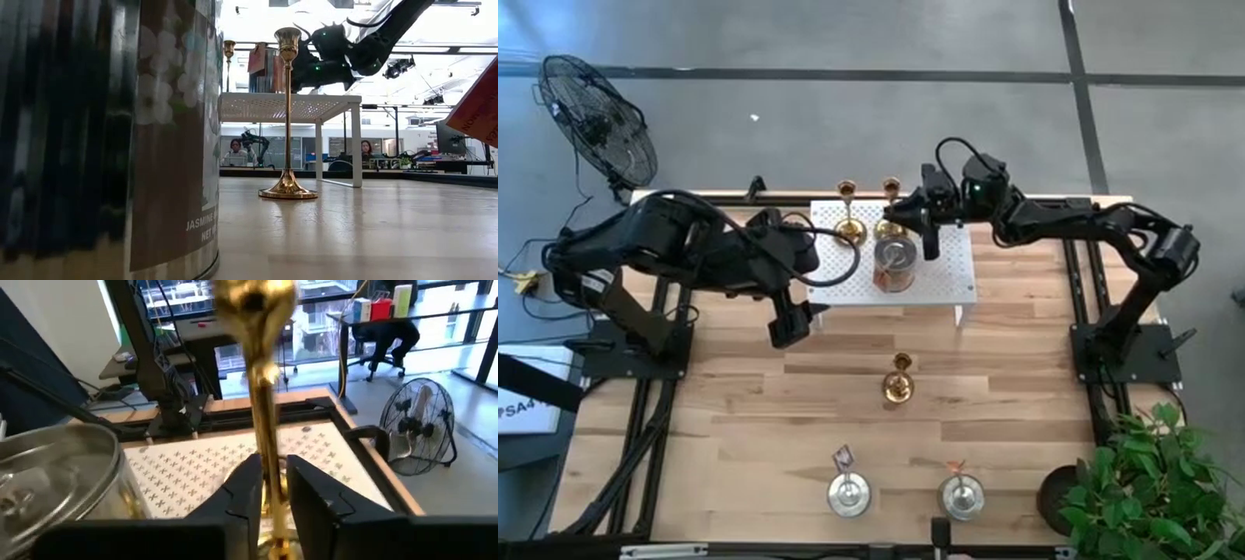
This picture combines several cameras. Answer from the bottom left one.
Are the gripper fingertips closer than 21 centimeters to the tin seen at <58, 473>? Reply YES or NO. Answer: YES
